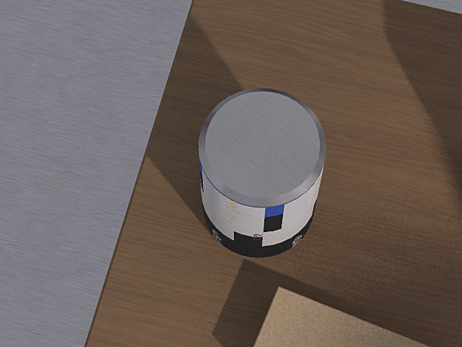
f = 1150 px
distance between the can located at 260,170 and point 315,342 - 0.12 meters.
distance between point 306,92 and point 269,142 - 0.14 meters.
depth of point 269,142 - 0.66 meters.
